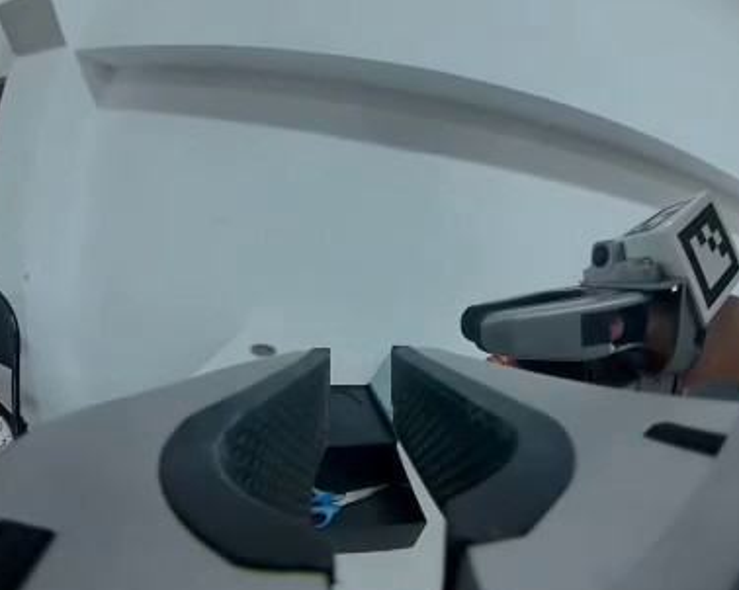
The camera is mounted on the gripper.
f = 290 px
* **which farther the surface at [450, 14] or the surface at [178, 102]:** the surface at [178, 102]
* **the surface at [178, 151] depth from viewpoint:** 0.680 m
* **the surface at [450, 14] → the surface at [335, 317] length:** 0.817 m
